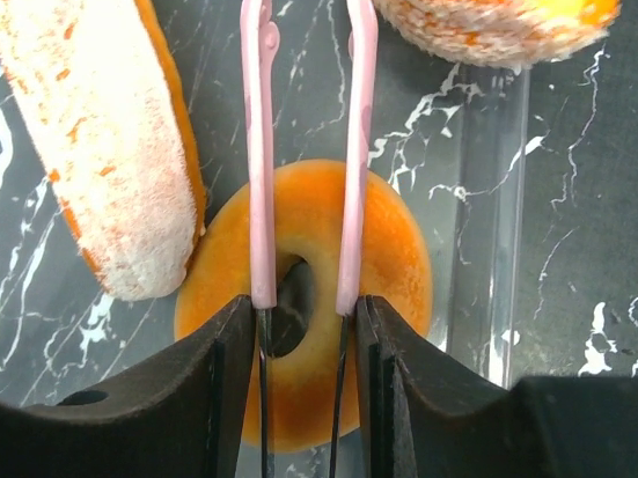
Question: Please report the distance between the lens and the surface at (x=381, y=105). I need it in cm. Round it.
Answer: 20 centimetres.

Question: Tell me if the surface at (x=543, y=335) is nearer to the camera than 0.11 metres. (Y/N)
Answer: N

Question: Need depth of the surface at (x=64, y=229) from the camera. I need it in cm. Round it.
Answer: 21 centimetres from the camera.

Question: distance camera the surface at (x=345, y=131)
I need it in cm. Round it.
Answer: Somewhere near 20 centimetres.

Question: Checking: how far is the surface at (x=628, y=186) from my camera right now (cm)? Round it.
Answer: Roughly 19 centimetres.

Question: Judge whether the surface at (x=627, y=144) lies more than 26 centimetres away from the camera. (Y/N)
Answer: N

